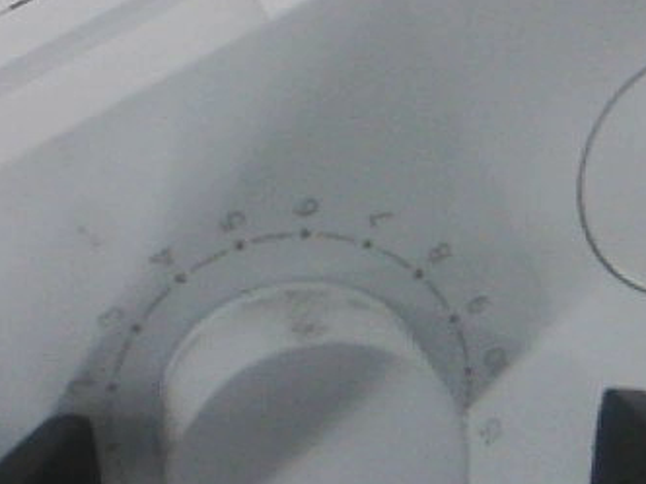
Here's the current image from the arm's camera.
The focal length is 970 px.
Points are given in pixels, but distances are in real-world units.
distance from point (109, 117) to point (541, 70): 5.3 cm.
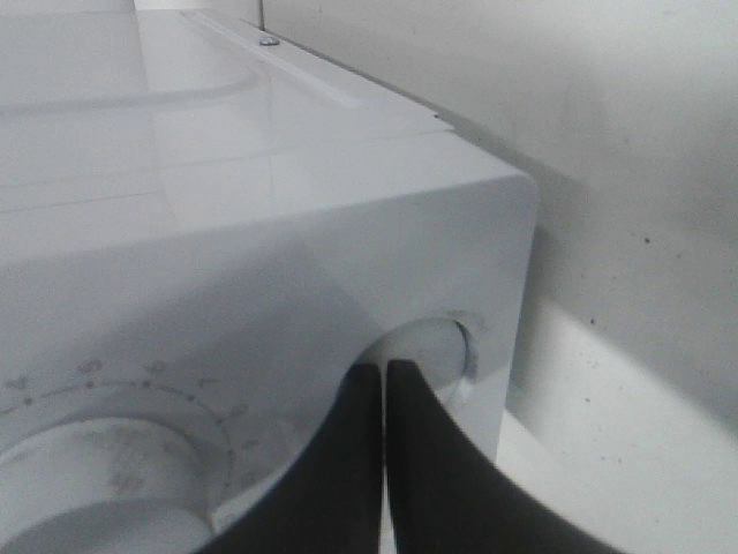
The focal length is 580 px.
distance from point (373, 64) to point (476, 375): 12.9 cm.
